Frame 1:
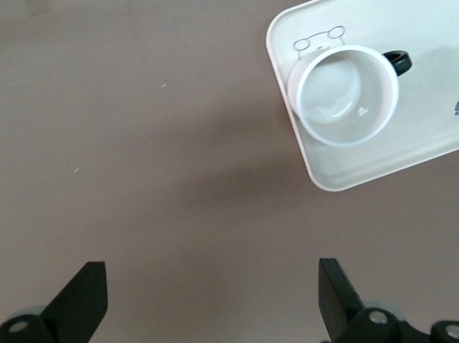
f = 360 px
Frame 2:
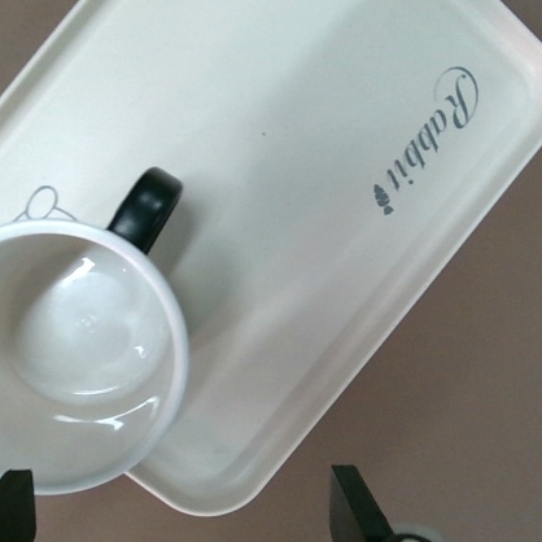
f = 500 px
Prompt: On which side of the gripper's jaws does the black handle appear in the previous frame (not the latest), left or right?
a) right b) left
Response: a

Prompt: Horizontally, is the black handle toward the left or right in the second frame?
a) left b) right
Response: a

